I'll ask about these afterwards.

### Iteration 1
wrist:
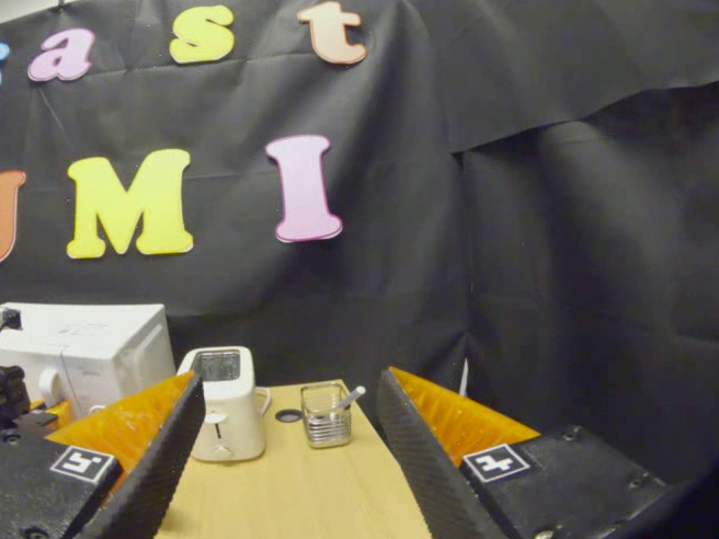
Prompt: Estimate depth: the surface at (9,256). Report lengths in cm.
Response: approximately 59.5 centimetres

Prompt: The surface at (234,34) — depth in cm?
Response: approximately 76.1 centimetres

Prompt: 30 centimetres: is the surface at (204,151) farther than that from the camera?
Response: yes


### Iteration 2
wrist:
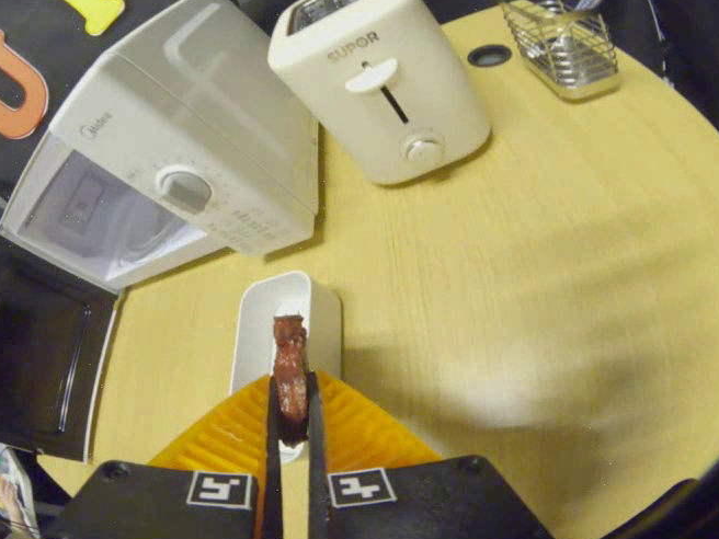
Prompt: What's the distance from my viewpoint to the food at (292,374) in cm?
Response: approximately 12.8 centimetres

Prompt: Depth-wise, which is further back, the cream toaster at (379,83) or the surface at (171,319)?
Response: the surface at (171,319)

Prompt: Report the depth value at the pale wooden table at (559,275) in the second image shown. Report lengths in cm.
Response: approximately 20.4 centimetres


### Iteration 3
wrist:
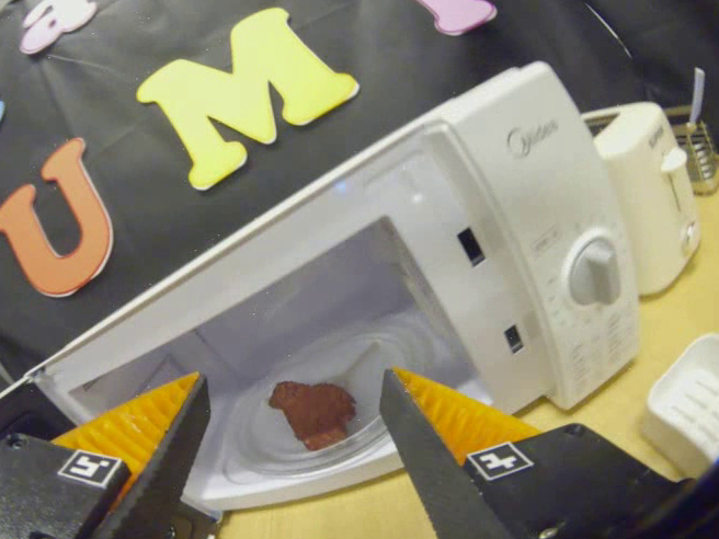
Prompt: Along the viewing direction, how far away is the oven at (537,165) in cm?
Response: approximately 14.9 centimetres

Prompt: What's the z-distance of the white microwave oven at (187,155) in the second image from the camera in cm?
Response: approximately 20.5 centimetres

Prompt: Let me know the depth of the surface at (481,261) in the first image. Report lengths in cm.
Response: approximately 86.3 centimetres


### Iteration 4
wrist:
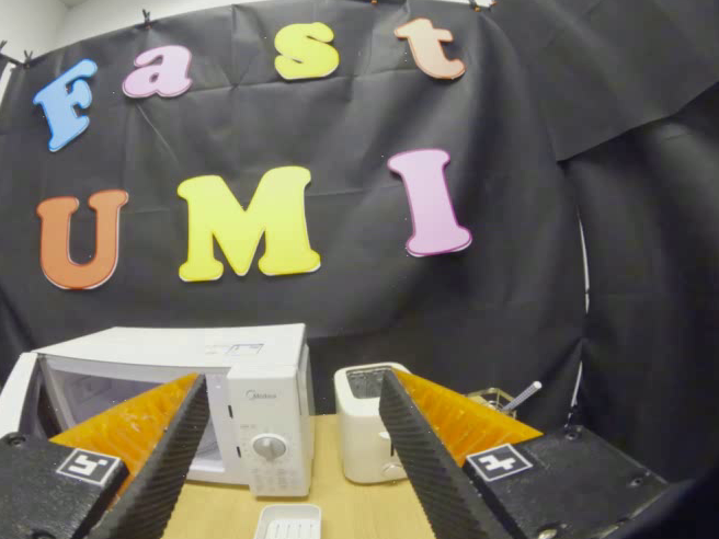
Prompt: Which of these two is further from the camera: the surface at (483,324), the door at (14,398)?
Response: the surface at (483,324)

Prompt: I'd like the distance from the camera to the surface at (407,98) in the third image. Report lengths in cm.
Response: approximately 55.7 centimetres

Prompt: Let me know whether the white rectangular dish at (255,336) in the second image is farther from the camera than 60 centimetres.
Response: no

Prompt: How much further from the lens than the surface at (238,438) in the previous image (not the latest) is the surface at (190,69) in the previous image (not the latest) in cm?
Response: approximately 18.8 centimetres

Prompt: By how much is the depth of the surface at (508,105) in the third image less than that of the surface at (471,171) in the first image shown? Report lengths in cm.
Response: 71.3 centimetres

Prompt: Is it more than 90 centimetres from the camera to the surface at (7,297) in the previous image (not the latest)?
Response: no

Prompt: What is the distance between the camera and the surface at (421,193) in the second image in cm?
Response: approximately 29.2 centimetres

